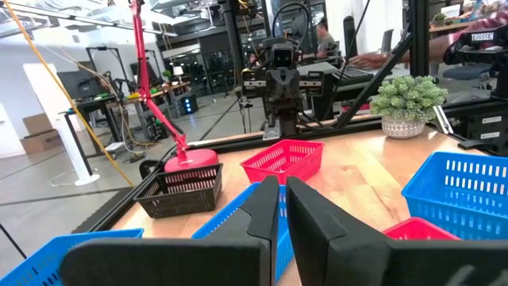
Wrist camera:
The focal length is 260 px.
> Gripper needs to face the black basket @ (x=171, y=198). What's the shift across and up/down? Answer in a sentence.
To line the gripper up with the black basket @ (x=171, y=198), it should move 6.4 inches left and 7.5 inches down.
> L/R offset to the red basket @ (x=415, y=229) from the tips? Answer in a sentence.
I need to move sideways to line up with the red basket @ (x=415, y=229), and the move is 6.1 inches right.
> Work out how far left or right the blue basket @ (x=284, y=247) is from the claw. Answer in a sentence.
I need to move sideways to line up with the blue basket @ (x=284, y=247), and the move is 0.9 inches right.
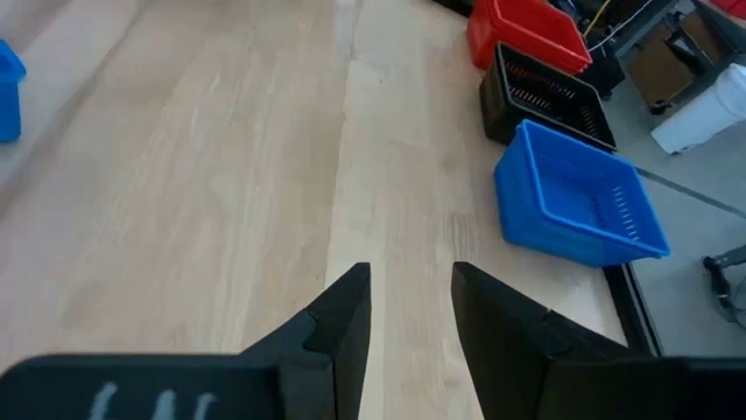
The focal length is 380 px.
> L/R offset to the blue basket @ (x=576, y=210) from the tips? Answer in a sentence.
I need to move sideways to line up with the blue basket @ (x=576, y=210), and the move is 8.2 inches right.
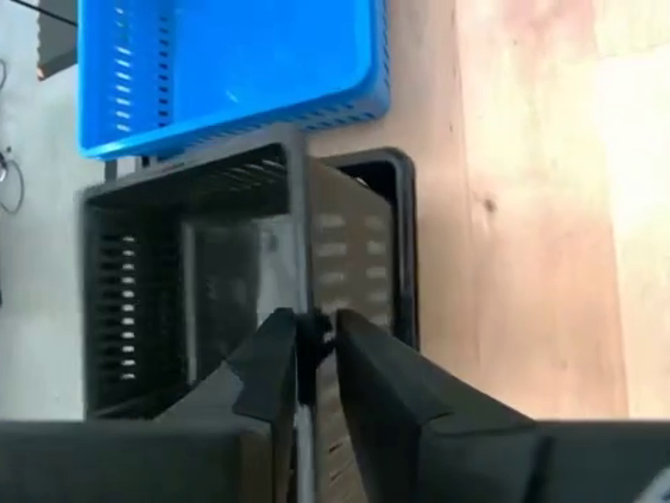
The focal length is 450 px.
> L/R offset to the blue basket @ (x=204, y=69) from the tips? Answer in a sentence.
I need to move sideways to line up with the blue basket, and the move is 2.0 inches left.
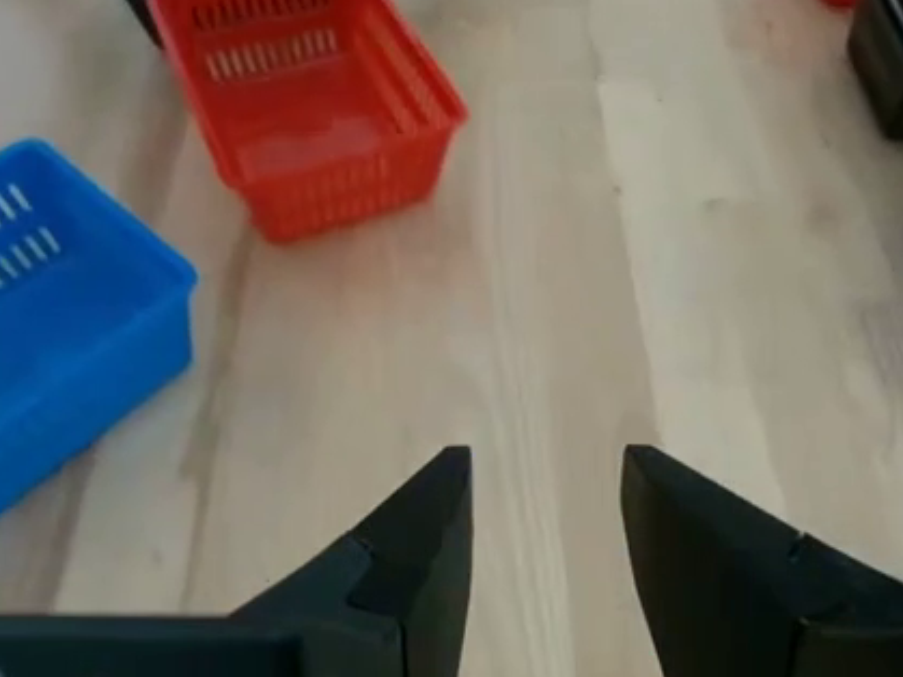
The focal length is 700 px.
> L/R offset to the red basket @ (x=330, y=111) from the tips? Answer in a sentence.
I need to move sideways to line up with the red basket @ (x=330, y=111), and the move is 3.8 inches left.
